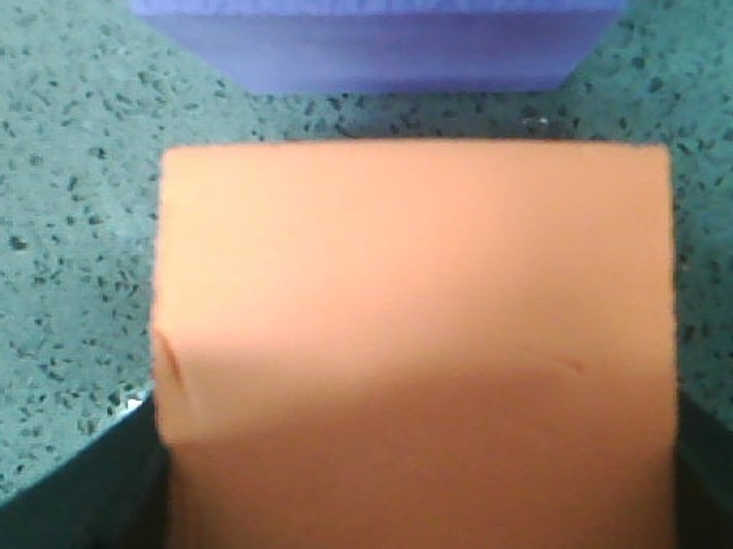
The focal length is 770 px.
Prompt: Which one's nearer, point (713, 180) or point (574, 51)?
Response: point (574, 51)

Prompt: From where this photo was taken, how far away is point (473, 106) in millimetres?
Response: ~148 millimetres

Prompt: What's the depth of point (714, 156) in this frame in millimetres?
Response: ~143 millimetres

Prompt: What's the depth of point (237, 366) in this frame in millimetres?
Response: ~89 millimetres

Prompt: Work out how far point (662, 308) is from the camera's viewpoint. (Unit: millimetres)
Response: ~87 millimetres

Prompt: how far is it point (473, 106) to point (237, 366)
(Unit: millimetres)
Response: ~81 millimetres

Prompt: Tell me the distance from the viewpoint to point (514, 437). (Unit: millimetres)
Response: ~87 millimetres

